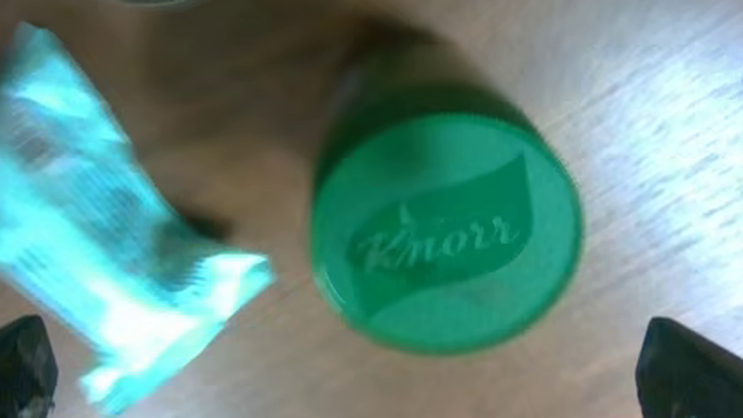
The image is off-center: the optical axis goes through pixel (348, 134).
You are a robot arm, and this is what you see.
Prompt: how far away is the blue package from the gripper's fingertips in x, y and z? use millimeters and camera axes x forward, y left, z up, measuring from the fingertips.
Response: [93, 100, 12]

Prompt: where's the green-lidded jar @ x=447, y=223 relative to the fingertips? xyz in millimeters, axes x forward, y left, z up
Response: [42, -23, 14]

